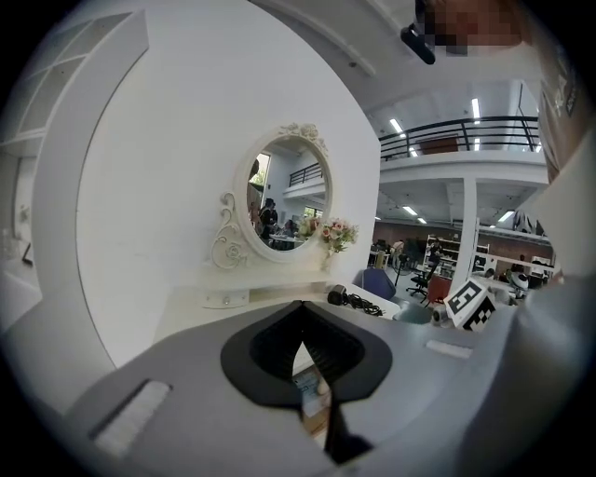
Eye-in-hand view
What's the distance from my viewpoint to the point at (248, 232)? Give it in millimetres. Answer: 548 mm
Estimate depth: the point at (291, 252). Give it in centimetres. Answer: 68.7 cm
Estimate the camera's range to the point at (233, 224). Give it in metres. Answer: 0.515 m
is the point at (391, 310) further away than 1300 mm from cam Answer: no
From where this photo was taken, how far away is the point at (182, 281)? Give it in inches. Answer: 18.1 in
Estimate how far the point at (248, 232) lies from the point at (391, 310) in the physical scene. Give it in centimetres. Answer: 74.7 cm
